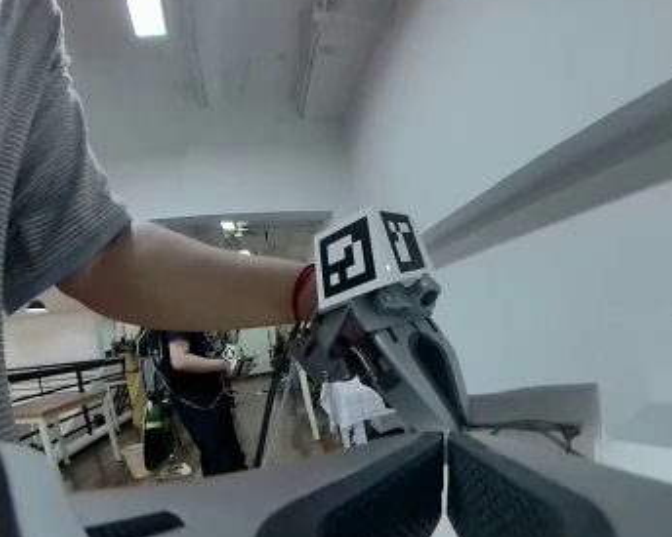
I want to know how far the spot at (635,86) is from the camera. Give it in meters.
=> ~0.359 m.
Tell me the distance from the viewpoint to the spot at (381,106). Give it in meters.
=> ~1.942 m.
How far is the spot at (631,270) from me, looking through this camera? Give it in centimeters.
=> ~50.6 cm.
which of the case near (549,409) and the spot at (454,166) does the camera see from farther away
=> The spot at (454,166).
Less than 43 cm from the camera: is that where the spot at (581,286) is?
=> No.
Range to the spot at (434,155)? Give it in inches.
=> ~50.9 in.
